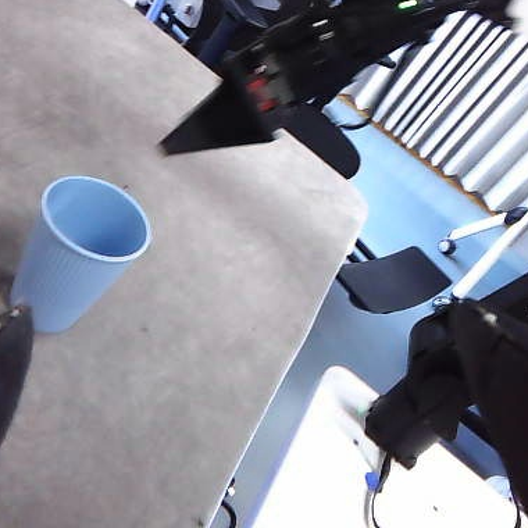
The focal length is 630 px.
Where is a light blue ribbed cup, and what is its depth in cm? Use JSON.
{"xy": [91, 229], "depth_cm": 50.1}
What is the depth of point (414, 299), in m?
1.499
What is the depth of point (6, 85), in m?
0.693
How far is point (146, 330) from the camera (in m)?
0.552
